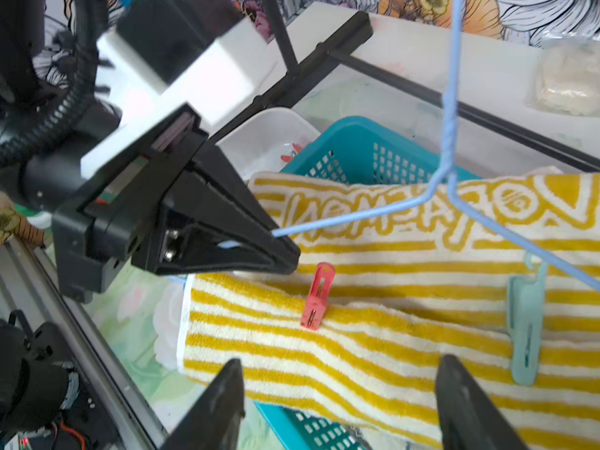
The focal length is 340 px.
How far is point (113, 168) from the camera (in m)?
0.15
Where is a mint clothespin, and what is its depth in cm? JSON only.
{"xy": [527, 290], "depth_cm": 20.2}
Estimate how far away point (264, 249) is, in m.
0.19
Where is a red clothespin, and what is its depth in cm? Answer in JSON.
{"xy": [316, 303], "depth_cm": 23.3}
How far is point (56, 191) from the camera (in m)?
0.16
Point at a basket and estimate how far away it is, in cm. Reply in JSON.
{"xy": [359, 154], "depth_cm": 42.0}
